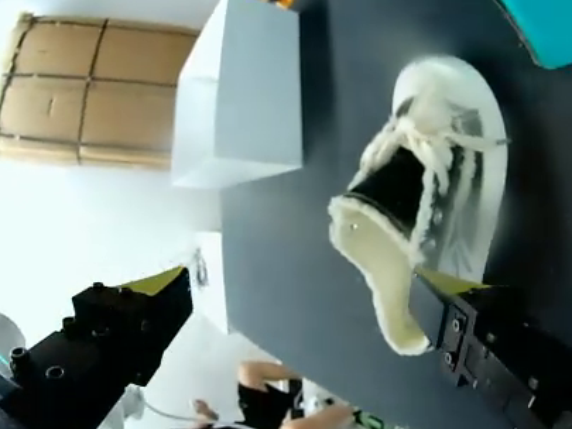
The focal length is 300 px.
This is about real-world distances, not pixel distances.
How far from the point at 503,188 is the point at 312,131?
0.948 ft

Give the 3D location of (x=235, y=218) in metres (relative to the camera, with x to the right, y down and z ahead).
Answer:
(-0.120, 0.010, 0.705)

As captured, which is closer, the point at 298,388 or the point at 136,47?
the point at 136,47

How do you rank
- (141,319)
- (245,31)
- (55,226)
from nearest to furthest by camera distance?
(141,319)
(245,31)
(55,226)

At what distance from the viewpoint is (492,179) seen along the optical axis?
182 millimetres

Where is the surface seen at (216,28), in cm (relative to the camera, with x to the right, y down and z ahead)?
(-14.0, -35.1, 48.5)

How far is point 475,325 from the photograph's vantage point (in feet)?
0.217

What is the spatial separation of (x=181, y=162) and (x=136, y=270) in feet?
3.256

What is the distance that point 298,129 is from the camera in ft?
1.471

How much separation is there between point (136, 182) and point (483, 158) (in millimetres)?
1539

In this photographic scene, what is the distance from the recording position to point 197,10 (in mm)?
1533

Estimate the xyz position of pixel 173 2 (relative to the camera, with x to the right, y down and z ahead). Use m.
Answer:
(-0.756, -1.315, 1.455)

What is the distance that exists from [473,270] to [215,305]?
1.295 metres

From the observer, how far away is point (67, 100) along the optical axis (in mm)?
1118

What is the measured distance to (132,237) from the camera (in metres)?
1.398

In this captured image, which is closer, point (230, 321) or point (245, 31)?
point (245, 31)

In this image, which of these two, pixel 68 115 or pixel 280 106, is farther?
pixel 68 115

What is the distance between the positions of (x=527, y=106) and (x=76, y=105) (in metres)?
1.636

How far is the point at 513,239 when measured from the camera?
0.188m

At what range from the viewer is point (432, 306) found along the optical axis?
9.2cm

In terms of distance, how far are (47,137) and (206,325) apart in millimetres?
1299

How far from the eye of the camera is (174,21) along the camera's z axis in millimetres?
1465

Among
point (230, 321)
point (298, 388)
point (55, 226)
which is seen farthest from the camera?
point (298, 388)
